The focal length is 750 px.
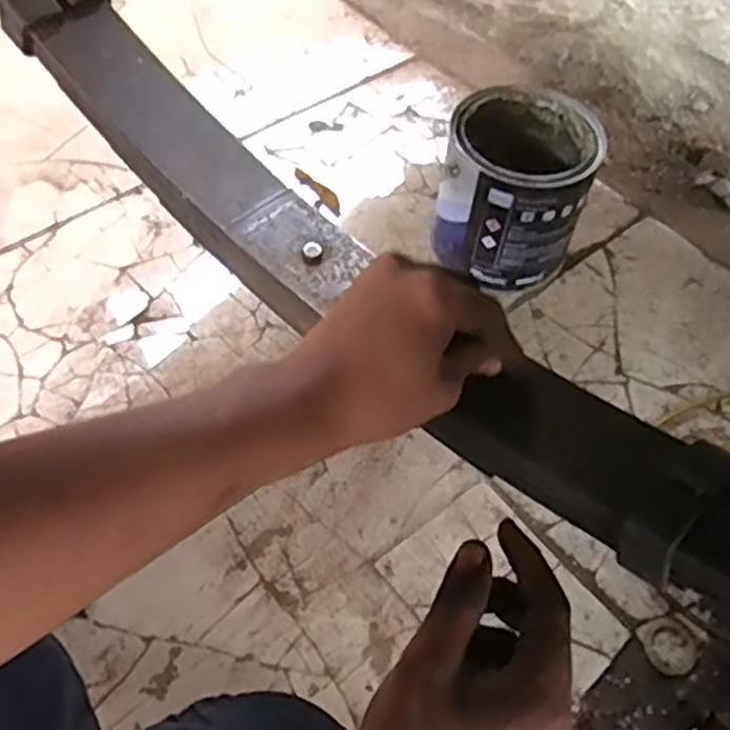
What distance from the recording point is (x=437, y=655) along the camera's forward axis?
1.041 ft

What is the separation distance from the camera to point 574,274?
0.807m

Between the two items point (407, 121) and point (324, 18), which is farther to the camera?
point (324, 18)

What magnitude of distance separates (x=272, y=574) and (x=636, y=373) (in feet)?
1.305

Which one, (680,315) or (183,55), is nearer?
(680,315)

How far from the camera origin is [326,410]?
34.6 centimetres

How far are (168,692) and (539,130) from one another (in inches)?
24.20

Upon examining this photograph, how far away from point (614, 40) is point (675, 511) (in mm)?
856

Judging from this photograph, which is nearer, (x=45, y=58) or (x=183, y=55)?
(x=45, y=58)

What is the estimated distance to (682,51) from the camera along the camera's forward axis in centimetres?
103.6

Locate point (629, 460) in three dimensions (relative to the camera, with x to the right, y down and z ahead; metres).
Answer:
(0.136, 0.049, 0.385)

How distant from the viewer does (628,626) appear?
2.015 feet

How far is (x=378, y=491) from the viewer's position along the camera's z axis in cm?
66.6

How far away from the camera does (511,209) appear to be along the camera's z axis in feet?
2.289

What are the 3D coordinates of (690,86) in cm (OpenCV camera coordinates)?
(42.9, -36.6, 98.8)

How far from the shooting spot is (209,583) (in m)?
0.607

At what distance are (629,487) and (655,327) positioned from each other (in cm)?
43.5

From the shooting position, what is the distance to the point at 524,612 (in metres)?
0.352

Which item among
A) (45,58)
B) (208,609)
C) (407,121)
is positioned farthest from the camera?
(407,121)

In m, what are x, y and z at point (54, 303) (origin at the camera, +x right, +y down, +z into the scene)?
(-0.314, -0.062, 0.759)

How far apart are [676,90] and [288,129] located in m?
0.508

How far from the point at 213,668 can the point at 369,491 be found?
193 mm

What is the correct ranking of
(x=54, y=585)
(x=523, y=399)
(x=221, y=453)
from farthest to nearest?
(x=523, y=399)
(x=221, y=453)
(x=54, y=585)
